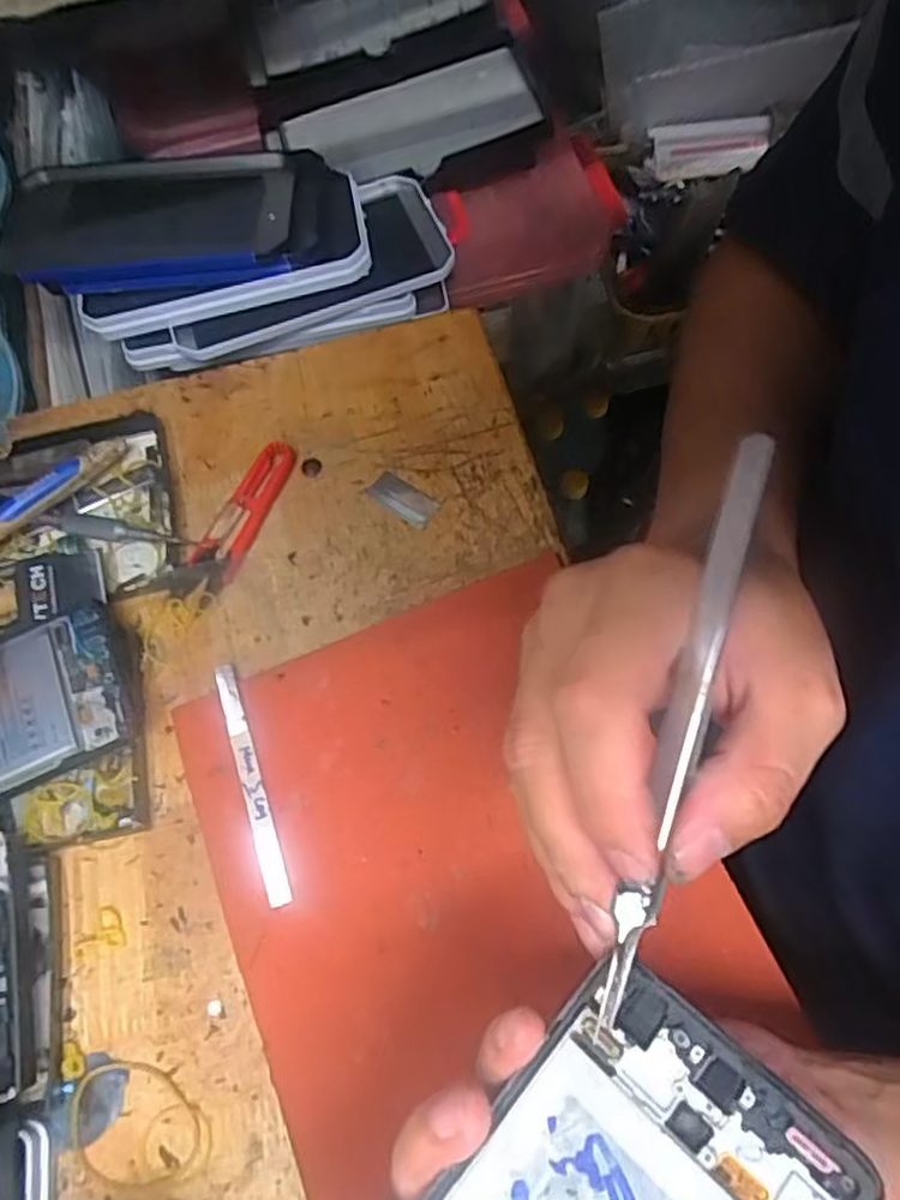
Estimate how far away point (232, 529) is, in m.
0.40
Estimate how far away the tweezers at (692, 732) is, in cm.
19.7
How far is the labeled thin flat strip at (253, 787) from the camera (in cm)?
34.8
